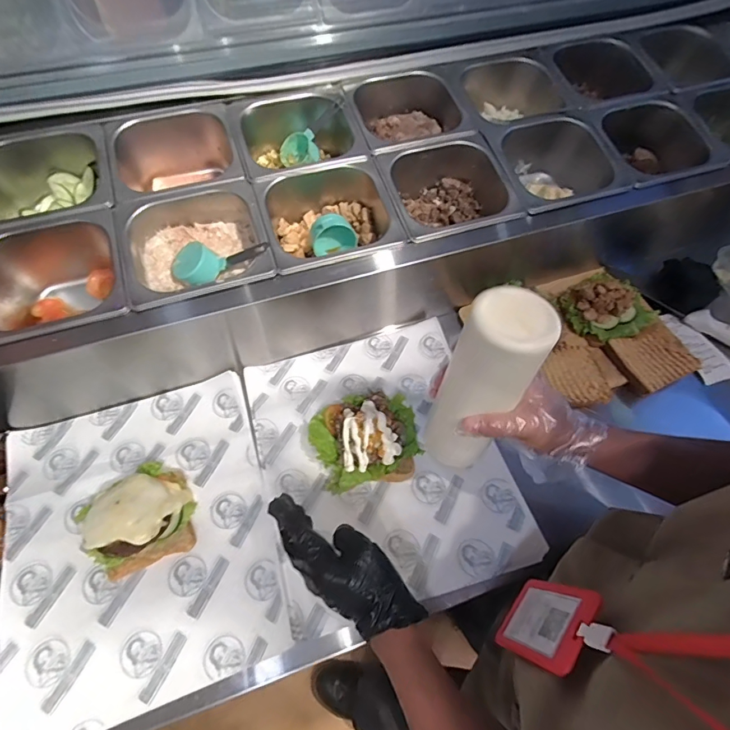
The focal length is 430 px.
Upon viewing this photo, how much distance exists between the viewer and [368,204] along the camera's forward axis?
2.119 ft

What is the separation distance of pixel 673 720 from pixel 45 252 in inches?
30.24

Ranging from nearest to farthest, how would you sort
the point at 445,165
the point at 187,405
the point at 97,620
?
the point at 97,620, the point at 187,405, the point at 445,165

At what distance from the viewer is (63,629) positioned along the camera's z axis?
46.3cm

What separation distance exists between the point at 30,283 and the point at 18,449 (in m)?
0.22

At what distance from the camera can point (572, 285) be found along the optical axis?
69.8cm

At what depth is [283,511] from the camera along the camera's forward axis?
430 millimetres

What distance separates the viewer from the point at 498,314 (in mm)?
318

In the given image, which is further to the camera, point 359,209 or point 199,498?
point 359,209

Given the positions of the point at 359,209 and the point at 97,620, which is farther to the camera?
the point at 359,209

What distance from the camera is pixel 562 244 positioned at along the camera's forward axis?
2.373 ft

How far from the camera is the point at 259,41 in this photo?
0.65 meters

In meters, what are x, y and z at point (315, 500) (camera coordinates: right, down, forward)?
(-0.062, 0.170, 0.536)

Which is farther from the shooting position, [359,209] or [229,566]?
[359,209]

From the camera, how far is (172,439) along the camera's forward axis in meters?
0.57

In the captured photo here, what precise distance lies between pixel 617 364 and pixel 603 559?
33.2cm

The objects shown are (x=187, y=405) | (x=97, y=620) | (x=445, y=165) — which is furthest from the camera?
(x=445, y=165)

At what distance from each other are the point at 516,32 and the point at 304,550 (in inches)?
33.53

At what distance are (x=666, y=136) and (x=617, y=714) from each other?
89.6 cm

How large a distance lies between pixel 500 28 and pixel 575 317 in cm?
49.0

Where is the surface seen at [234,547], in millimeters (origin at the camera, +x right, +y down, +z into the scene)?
(-155, 216, 506)

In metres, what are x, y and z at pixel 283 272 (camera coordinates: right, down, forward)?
(-0.101, -0.115, 0.534)

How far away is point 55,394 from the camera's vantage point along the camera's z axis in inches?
23.50
